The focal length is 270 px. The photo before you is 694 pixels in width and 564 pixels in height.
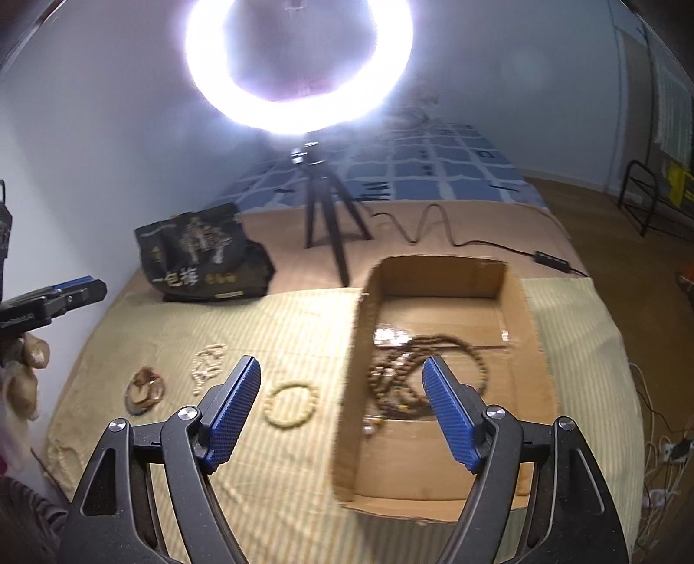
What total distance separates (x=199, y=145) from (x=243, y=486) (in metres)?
0.93

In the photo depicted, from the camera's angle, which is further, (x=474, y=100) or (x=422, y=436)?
(x=474, y=100)

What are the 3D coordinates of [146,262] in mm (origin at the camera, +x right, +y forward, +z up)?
(-342, 377, 45)

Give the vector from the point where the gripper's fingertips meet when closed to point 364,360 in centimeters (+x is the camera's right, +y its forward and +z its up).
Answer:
(2.1, 12.4, -3.3)

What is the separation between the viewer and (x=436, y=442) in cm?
20.3

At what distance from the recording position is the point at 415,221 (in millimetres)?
472

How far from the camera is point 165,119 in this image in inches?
21.43

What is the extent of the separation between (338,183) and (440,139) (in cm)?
83.3

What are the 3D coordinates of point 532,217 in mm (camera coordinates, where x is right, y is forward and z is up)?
(393, 432, 146)

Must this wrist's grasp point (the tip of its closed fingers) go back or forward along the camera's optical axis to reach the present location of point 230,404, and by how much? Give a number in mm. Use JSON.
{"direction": "back", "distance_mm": 50}

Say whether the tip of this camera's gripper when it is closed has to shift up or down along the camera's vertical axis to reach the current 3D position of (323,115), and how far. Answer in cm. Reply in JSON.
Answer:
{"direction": "up", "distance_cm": 24.1}

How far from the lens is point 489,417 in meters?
0.07

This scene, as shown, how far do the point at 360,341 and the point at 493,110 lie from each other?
5.192 ft

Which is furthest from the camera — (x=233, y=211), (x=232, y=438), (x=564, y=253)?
(x=564, y=253)

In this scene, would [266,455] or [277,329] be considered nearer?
[266,455]

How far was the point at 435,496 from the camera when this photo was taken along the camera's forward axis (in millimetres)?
166

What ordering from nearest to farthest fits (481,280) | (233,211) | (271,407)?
1. (271,407)
2. (481,280)
3. (233,211)

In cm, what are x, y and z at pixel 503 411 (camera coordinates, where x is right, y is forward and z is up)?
(5.3, 6.9, -4.0)

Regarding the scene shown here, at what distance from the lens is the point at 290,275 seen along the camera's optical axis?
420mm

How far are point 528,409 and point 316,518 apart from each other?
0.711ft

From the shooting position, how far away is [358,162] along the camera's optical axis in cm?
78.9

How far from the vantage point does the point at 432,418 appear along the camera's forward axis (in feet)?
0.73

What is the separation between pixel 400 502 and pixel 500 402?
136 millimetres

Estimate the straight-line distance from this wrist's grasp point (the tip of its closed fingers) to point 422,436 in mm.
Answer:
147

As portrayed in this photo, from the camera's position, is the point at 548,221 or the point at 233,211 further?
the point at 548,221

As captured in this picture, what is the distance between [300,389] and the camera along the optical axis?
0.899 feet

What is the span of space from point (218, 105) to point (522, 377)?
0.45 meters
